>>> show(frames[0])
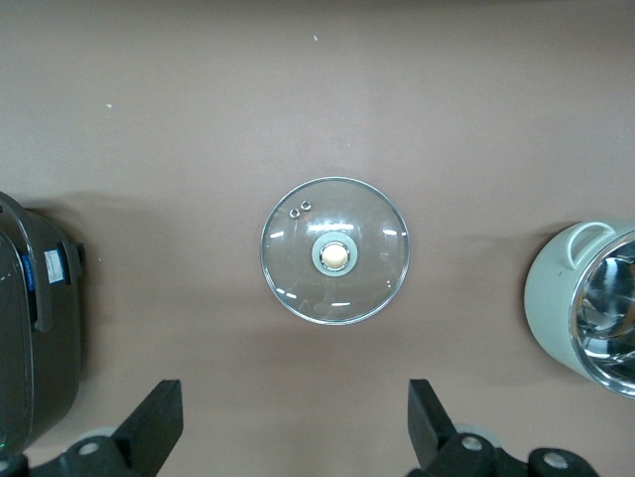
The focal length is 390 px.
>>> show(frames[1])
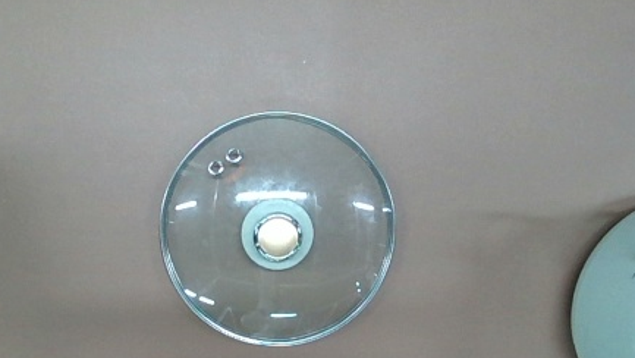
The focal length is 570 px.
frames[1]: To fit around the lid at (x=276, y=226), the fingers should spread 0.240 m.
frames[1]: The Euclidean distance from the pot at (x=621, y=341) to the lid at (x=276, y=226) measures 0.333 m.
